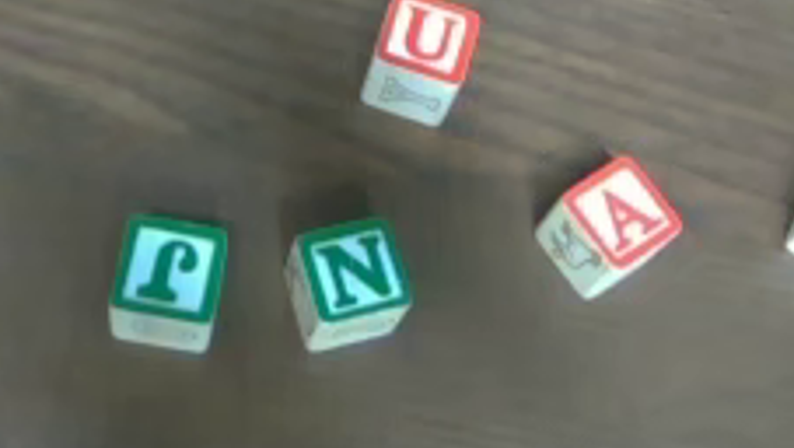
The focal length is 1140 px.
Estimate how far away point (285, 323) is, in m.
0.36
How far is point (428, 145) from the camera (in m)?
0.39
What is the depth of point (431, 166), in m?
0.39
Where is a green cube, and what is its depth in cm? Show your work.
Position in the image: (166, 278)
Opposite edges: (157, 344), (180, 217)
Span in the image = sqrt((180 - 157)^2 + (344 - 217)^2) = 129 px
Actual span ≈ 3.8 cm
Distance = focal length * actual span / span in the image = 1140 * 3.8 / 129 = 33.6 cm
